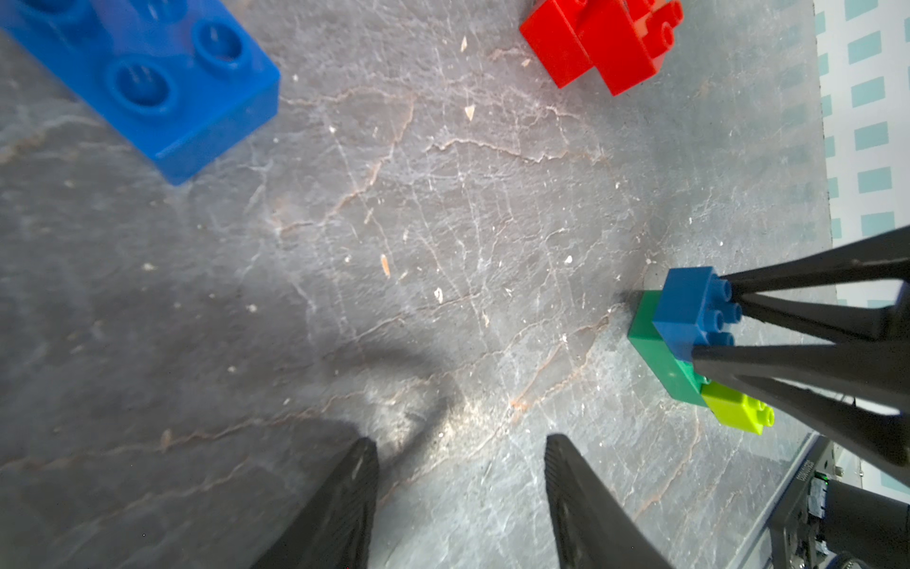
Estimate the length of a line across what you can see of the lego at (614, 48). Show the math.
True size ≈ 5.5 cm
Edge pixels: (532, 48), (671, 48)
Size in the image = 671 - 532 = 139 px
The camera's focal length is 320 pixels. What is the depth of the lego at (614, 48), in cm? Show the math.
Distance from the camera = focal length × true size / size in the image = 320 × 5.5 / 139 = 12.7 cm
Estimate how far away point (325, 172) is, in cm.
9.4
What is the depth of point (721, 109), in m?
0.261
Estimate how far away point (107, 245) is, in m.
0.069
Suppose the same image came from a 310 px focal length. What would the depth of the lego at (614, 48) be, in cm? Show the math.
Distance from the camera = focal length × true size / size in the image = 310 × 5.5 / 139 = 12.3 cm
